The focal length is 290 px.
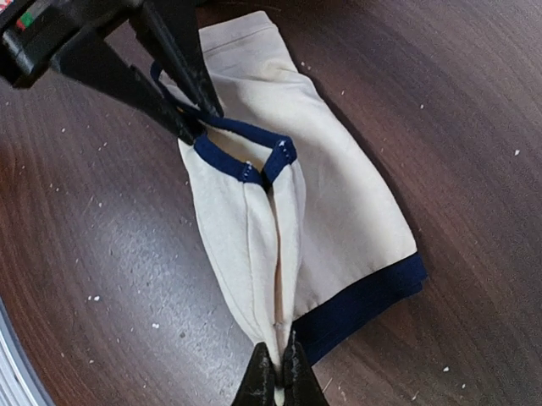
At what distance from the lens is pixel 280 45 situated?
0.579 ft

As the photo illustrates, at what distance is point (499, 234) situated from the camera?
0.466 feet

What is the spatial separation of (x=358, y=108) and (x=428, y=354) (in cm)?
15.6

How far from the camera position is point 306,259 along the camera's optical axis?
0.474 ft

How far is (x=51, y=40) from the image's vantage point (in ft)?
0.209

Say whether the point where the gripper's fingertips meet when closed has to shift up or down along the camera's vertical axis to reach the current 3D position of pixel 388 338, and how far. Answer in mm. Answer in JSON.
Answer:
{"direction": "down", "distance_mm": 23}

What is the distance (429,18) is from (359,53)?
0.261ft

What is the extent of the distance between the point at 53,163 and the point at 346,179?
0.228 metres

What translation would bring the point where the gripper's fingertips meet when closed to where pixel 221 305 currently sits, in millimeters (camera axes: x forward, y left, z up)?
(63, 32, -6)

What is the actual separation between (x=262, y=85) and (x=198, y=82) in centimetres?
6.0

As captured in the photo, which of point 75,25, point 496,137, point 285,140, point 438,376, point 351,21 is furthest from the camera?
point 351,21

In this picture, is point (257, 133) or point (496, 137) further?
point (496, 137)

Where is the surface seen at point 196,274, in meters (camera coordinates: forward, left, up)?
(0.160, 0.046, -0.043)

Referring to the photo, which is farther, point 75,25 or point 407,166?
point 407,166

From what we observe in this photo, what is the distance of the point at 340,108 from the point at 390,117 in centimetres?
3.2

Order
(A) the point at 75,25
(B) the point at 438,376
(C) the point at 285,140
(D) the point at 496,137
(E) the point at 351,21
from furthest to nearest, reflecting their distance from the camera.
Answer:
(E) the point at 351,21 > (D) the point at 496,137 > (B) the point at 438,376 > (C) the point at 285,140 > (A) the point at 75,25

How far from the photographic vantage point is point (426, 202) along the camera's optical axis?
15.2 cm

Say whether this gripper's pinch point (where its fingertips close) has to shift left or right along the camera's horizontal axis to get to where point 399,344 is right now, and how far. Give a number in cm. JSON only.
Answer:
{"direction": "right", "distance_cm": 6.9}

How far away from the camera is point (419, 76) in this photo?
0.544ft

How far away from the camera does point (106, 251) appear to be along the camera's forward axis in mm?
170

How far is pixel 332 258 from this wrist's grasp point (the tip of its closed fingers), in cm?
6.6

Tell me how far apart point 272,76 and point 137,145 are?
0.102 meters

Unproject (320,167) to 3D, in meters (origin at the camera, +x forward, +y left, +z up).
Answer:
(0.155, -0.025, 0.018)

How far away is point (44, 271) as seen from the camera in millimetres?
175

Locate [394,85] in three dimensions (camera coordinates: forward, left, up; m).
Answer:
(0.167, -0.078, 0.076)

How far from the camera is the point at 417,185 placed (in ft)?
0.506

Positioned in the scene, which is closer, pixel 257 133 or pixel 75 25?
pixel 75 25
